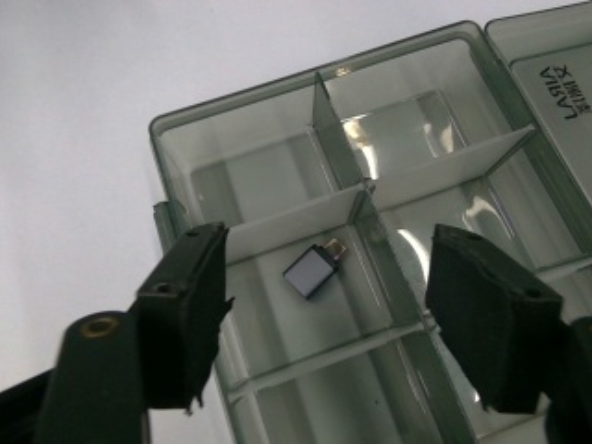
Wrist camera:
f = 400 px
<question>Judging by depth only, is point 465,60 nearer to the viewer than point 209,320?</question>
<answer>No.</answer>
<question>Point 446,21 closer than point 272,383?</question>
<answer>No.</answer>
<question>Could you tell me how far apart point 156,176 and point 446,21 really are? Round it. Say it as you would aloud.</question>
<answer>Sixteen centimetres.</answer>
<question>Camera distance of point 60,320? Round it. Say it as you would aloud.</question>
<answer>Seventeen centimetres.</answer>
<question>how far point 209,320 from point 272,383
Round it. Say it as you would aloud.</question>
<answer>Eight centimetres.</answer>
